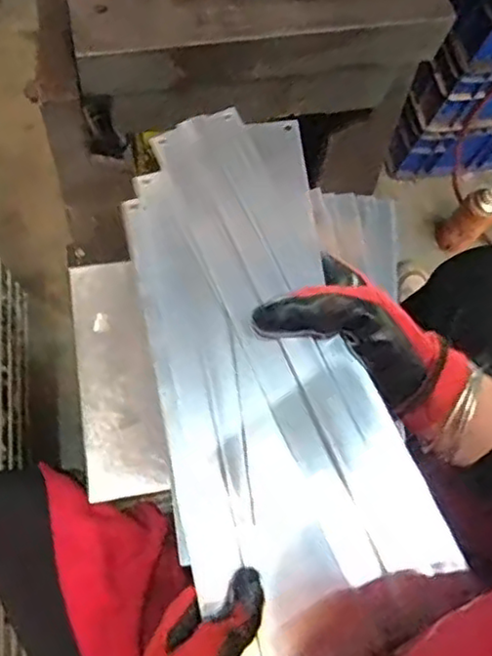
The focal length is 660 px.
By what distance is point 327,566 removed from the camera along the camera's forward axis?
1.265 ft

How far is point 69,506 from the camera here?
0.598 m

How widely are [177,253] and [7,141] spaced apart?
1062mm

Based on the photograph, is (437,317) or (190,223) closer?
(190,223)

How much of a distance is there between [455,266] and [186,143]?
32.7 cm

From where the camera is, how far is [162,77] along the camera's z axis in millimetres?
602

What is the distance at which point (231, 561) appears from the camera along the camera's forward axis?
39.2 cm

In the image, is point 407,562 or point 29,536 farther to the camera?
point 29,536

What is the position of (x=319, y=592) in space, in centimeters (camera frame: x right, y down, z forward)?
(3.9, 14.3, 38.4)

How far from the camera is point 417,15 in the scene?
638mm

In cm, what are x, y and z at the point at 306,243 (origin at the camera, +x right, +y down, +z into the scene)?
(3.8, -5.5, 42.6)

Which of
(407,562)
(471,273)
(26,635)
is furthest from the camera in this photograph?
(471,273)

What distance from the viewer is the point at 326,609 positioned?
15.04 inches

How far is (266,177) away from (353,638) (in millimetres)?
273

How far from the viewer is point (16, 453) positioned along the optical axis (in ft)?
2.904

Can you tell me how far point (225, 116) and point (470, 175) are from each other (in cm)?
107.6

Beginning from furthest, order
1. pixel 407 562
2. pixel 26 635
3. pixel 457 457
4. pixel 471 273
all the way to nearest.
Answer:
pixel 471 273 > pixel 26 635 > pixel 457 457 > pixel 407 562

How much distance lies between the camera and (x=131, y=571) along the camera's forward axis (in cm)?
56.5

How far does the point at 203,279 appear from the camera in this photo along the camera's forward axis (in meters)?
0.417

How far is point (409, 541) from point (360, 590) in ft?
0.123

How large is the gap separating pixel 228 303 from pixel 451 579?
194mm

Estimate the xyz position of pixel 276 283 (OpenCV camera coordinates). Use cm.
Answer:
(1.9, -2.8, 41.4)

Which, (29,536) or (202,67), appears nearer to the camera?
(202,67)
